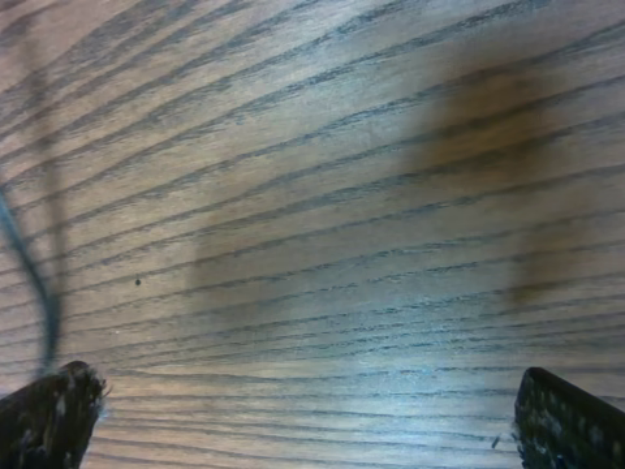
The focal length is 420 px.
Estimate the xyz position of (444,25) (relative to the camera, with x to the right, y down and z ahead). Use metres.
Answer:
(0.030, -0.048, 0.095)

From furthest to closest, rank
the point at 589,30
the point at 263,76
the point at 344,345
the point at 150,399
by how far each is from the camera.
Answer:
the point at 150,399 > the point at 344,345 > the point at 263,76 > the point at 589,30

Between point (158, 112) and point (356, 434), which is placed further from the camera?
point (356, 434)

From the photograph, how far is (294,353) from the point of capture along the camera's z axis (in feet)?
0.455

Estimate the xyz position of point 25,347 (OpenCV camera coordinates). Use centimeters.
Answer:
(-11.7, 4.6, 17.1)

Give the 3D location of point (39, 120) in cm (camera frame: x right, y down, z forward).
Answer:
(-8.5, -3.6, 13.1)

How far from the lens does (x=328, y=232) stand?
120 mm

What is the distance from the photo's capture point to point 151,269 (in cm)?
14.1

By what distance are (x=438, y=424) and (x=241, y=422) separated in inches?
2.77

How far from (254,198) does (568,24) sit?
0.086 metres

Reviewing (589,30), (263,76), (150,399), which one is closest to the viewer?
(589,30)

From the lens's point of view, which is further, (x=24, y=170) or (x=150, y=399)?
(x=150, y=399)

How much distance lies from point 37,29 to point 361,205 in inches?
4.17

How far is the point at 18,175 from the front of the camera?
141 millimetres

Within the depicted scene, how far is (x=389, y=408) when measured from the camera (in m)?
0.137

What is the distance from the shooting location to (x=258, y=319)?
5.40 inches

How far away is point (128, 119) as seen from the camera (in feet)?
0.404

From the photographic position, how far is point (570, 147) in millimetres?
97

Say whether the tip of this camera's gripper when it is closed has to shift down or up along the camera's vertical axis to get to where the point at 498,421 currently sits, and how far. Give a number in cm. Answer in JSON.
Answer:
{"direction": "down", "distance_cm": 2.3}

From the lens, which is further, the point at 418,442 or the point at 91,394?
the point at 418,442

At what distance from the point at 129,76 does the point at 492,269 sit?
11.3 centimetres

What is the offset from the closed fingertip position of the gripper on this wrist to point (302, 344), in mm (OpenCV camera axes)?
(-3, 1, 42)

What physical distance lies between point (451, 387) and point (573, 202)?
64 millimetres

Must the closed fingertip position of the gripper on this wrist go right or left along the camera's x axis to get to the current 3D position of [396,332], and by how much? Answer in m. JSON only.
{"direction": "right", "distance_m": 0.025}

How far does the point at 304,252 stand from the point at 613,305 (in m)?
0.083

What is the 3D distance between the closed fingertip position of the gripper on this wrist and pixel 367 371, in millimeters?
44

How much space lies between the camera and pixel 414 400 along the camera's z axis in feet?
0.438
